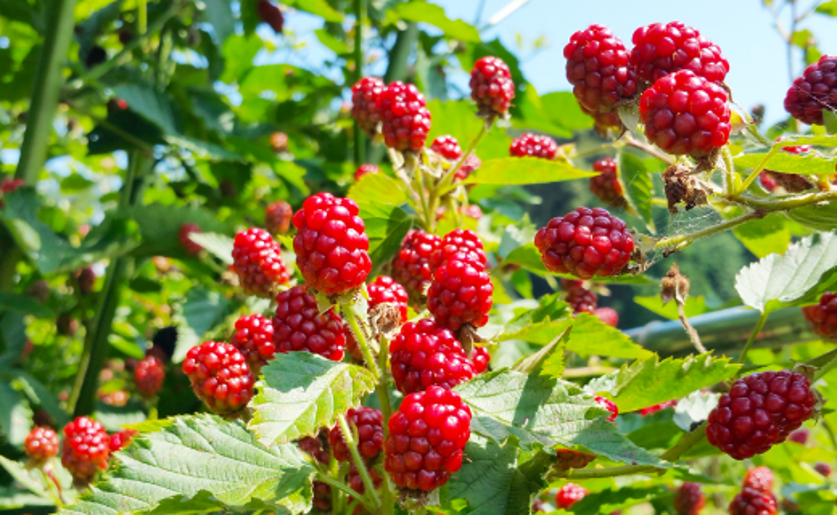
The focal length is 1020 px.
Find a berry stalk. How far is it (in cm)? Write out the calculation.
Pixel: (358, 461)
Opposite edges: (340, 414), (377, 507)
Apparent size = √((377 - 340)² + (507 - 414)²) = 100 px
Physical size ≈ 2.0 cm
Depth = focal length · physical size / apparent size = 1020 · 2.0 / 100 = 20.4 cm
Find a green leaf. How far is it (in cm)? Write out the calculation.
Pixel: (546, 416)
Opposite edges: (457, 387), (668, 464)
Apparent size = √((668 - 457)² + (464 - 387)²) = 225 px
Physical size ≈ 4.2 cm
Depth = focal length · physical size / apparent size = 1020 · 4.2 / 225 = 19.0 cm
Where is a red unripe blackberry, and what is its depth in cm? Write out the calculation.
Pixel: (760, 412)
Opposite edges: (710, 441), (810, 383)
Apparent size = √((810 - 710)² + (441 - 383)²) = 116 px
Physical size ≈ 2.4 cm
Depth = focal length · physical size / apparent size = 1020 · 2.4 / 116 = 21.1 cm
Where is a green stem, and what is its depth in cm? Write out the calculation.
Pixel: (705, 232)
Opposite edges: (654, 247), (763, 213)
Apparent size = √((763 - 654)² + (247 - 213)²) = 114 px
Physical size ≈ 2.3 cm
Depth = focal length · physical size / apparent size = 1020 · 2.3 / 114 = 20.6 cm
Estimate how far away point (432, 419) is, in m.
0.18
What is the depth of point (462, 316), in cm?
20.7
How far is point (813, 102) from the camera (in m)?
0.23
